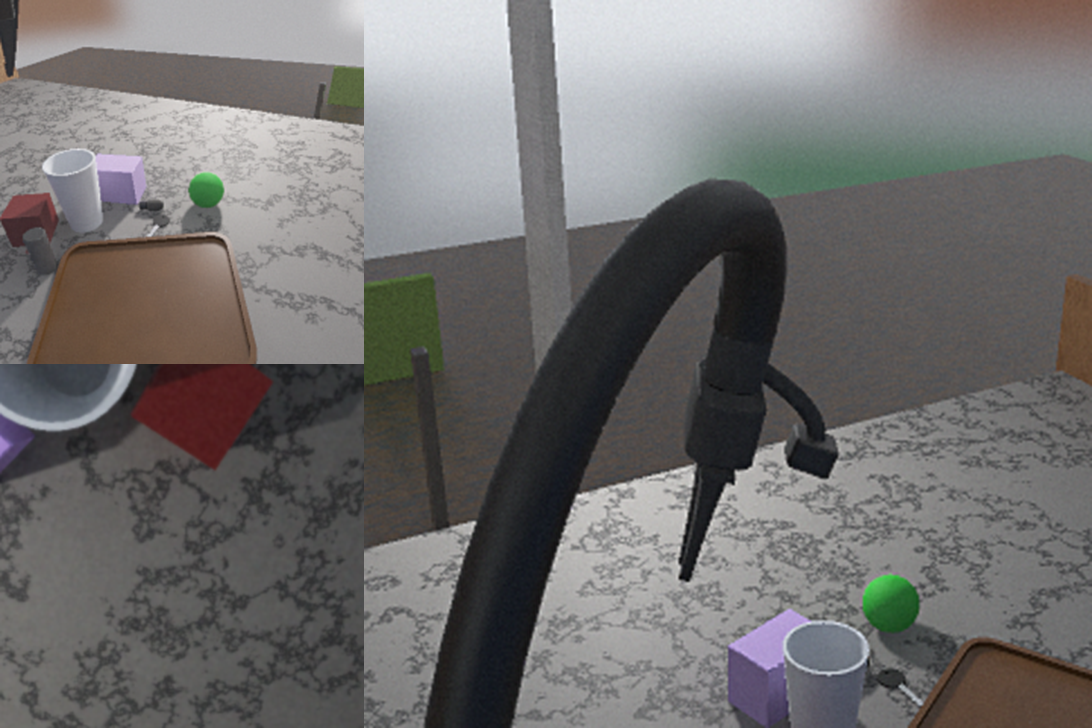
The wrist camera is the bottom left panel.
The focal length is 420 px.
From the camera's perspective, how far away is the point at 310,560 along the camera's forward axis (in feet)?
1.084

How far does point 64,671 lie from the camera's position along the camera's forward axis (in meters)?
0.332

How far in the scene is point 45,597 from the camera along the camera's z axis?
1.017 feet

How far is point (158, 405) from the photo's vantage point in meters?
0.228

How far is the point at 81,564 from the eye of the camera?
0.306m

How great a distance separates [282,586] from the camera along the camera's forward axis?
335 millimetres
